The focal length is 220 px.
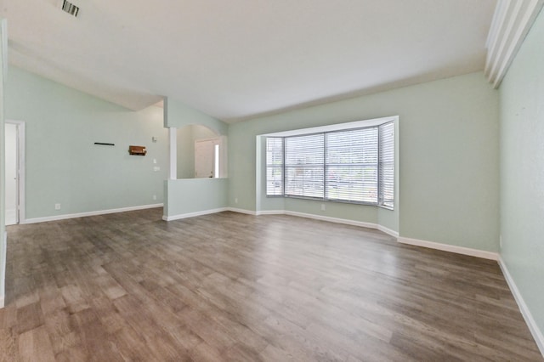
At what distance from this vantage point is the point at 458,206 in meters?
3.15

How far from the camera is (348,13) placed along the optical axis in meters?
2.31

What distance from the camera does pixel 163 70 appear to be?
403 centimetres

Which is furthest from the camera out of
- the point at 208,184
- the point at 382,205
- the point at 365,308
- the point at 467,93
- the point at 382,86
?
the point at 208,184

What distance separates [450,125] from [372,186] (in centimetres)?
173

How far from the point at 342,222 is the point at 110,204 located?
20.6ft

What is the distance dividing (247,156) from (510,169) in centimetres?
504

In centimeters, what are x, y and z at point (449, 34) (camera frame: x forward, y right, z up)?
(243, 195, 161)

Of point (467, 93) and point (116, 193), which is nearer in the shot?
point (467, 93)

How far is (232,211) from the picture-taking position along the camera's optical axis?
6.53 metres

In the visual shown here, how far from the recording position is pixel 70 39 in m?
3.52

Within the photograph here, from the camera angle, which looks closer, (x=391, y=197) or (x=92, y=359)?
(x=92, y=359)

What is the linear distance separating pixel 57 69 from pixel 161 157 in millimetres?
3209

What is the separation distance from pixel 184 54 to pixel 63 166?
4501 millimetres

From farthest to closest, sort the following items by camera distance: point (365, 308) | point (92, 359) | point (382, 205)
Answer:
point (382, 205) → point (365, 308) → point (92, 359)

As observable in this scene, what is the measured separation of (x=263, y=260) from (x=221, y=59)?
3.11 metres

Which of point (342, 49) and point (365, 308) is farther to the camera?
point (342, 49)

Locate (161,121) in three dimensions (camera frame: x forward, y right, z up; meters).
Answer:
(7.29, -3.67, 1.95)

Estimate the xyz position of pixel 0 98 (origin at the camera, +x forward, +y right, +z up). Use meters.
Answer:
(1.90, -2.34, 0.71)

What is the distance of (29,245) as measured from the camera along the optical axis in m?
3.55

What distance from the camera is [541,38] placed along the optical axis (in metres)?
1.53

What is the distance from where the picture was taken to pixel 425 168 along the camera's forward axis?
11.2 feet

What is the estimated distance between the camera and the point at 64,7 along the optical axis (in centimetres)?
284
